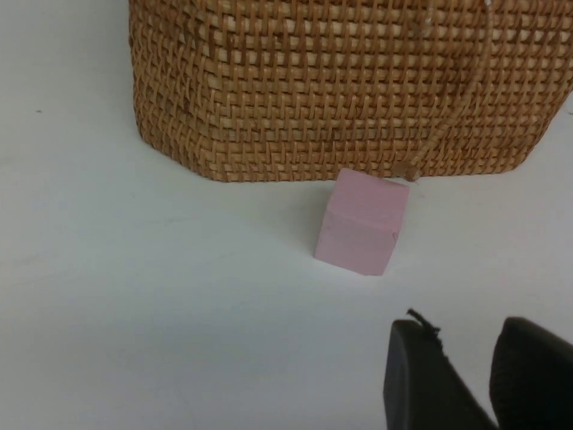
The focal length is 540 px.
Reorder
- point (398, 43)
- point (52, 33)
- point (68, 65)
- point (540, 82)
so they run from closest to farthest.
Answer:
1. point (398, 43)
2. point (540, 82)
3. point (68, 65)
4. point (52, 33)

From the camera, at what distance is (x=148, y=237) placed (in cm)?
26.6

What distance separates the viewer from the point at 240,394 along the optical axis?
0.703ft

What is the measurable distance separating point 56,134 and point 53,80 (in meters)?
0.058

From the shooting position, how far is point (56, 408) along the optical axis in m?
0.199

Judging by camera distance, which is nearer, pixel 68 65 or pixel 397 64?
pixel 397 64

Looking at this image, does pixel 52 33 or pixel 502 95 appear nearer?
pixel 502 95

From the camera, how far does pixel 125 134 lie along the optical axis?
12.62 inches

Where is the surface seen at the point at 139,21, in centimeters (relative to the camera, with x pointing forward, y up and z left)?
(26.8, 9.7, 7.3)

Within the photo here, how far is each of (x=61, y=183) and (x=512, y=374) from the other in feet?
0.799

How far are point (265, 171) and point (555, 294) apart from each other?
6.29 inches

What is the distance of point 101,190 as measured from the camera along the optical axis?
0.931 feet

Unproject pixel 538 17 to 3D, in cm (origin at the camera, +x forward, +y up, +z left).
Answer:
(26.5, 9.3, -11.8)

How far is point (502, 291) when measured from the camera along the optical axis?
0.274 metres

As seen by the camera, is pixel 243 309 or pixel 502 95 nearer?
pixel 243 309

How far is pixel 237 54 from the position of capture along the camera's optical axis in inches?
9.65

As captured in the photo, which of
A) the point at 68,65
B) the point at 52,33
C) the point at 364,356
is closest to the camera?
the point at 364,356

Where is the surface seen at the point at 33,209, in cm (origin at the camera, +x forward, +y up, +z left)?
(26.8, 0.3, 12.9)

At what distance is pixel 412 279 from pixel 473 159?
97 millimetres

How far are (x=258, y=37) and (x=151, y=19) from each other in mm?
58

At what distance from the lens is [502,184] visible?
0.335 m

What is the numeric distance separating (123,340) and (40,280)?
0.166ft

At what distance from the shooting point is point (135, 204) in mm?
280
